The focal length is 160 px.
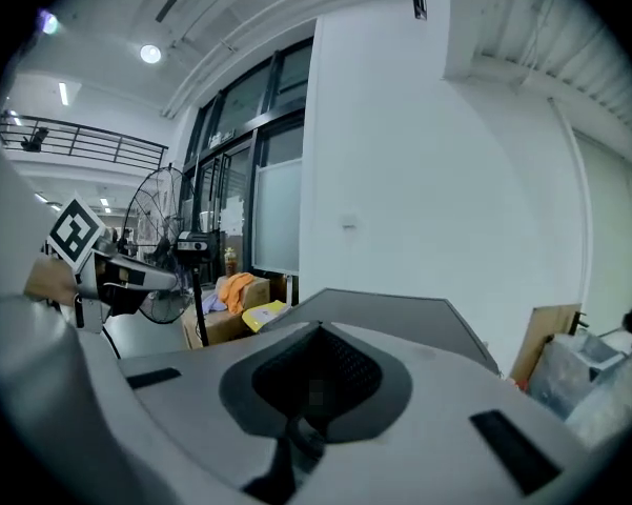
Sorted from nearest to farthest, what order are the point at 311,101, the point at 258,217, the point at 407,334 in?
the point at 407,334 → the point at 311,101 → the point at 258,217

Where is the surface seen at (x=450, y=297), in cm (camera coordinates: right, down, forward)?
(79.2, 27.0, 75.0)

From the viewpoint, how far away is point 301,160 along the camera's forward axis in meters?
1.538

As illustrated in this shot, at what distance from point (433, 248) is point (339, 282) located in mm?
633

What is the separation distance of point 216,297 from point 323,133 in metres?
1.642

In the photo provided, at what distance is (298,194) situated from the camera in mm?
1569

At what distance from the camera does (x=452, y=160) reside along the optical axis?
0.682 meters

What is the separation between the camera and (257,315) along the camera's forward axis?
1077 mm

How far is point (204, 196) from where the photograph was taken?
8.183 feet

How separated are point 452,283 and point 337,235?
78.5cm

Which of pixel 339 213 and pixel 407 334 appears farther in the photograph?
pixel 339 213

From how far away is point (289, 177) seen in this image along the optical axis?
1616 mm

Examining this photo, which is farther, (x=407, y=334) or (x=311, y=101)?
(x=311, y=101)

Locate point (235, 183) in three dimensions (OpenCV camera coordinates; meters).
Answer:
(-1.170, -0.984, 2.039)

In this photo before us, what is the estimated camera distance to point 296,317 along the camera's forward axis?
507 millimetres

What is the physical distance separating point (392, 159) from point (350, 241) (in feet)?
1.963

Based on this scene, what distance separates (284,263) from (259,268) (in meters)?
0.391

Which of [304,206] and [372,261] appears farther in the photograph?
[304,206]

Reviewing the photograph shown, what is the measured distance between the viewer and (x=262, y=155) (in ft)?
6.058

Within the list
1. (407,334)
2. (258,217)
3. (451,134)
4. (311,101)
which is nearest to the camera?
(407,334)

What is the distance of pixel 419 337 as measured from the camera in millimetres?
353

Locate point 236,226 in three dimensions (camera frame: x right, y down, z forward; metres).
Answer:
(-1.087, -0.346, 2.018)

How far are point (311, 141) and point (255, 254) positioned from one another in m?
1.410
